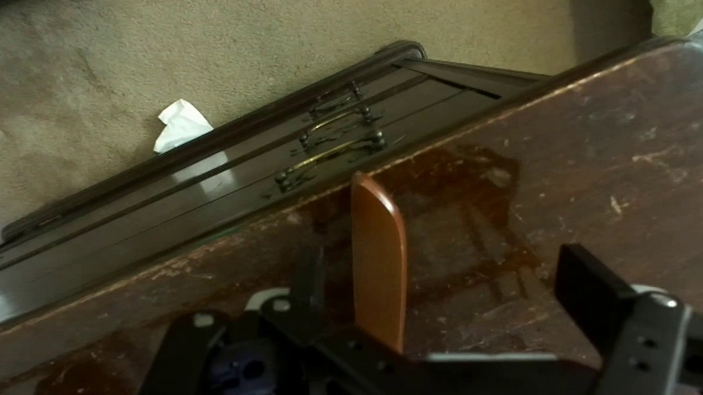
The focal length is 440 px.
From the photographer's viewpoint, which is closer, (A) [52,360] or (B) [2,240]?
(A) [52,360]

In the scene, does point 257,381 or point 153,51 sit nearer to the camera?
point 257,381

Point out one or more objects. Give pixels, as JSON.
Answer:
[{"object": "brown hanger", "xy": [379, 261]}]

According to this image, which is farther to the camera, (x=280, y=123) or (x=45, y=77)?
(x=45, y=77)

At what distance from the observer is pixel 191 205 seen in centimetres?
35.9

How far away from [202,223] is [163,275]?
0.073m

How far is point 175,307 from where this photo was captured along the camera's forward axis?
7.63 inches

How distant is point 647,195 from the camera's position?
18.5 cm

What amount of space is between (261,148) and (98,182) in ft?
2.154

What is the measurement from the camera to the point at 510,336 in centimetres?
20.7

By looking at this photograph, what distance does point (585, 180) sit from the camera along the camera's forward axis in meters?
0.181

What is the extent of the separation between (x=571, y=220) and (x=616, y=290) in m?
0.069

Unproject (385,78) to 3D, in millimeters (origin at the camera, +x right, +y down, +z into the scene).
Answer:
(45, -160, 587)

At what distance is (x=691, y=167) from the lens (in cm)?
18.2

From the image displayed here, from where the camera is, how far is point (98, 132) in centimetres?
94.2

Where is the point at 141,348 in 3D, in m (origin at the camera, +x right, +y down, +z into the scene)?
(-0.096, 0.069, 0.201)

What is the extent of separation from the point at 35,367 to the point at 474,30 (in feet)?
3.014

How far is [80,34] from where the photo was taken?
0.880 metres
